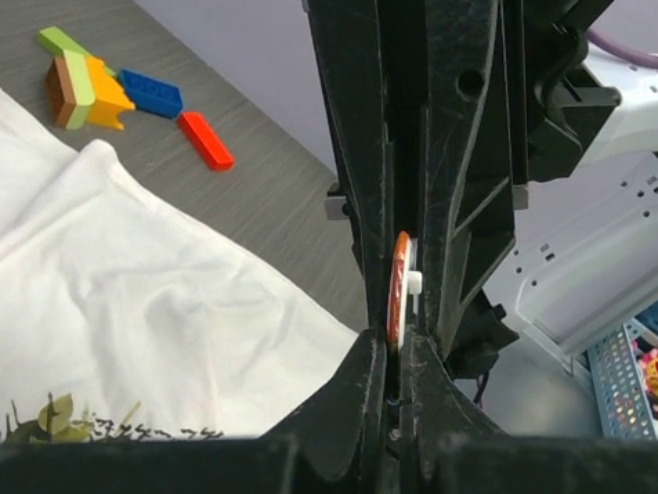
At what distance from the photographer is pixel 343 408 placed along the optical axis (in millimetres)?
91

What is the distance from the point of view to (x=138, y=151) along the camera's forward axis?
63.0 cm

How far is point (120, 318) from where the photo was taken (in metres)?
0.478

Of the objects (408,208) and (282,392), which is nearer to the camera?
(408,208)

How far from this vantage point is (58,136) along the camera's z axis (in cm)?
58.0

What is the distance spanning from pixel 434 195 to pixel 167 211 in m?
0.462

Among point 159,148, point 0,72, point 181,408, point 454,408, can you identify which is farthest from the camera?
point 159,148

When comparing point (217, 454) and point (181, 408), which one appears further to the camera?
point (181, 408)

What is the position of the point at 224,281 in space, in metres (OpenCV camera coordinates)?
(-0.095, 0.033, 0.571)

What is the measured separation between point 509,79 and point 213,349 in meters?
0.367

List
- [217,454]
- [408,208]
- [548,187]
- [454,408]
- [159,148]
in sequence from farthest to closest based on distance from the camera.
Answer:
[548,187] > [159,148] > [408,208] > [454,408] > [217,454]

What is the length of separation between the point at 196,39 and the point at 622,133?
0.635m

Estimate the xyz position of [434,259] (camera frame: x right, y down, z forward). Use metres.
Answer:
(0.030, 0.004, 0.163)

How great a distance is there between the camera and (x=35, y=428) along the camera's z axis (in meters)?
0.395

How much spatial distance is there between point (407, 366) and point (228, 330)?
1.425 ft

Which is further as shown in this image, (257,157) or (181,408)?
(257,157)

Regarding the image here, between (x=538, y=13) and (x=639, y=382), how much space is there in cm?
68.3

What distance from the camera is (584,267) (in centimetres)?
50.9

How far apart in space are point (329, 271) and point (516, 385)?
0.294 metres

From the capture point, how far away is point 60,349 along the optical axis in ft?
1.445

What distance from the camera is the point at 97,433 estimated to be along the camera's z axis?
416mm

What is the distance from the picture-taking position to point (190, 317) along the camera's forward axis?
1.676ft

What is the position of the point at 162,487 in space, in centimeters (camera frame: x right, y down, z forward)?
(-0.9, 1.3, 3.3)
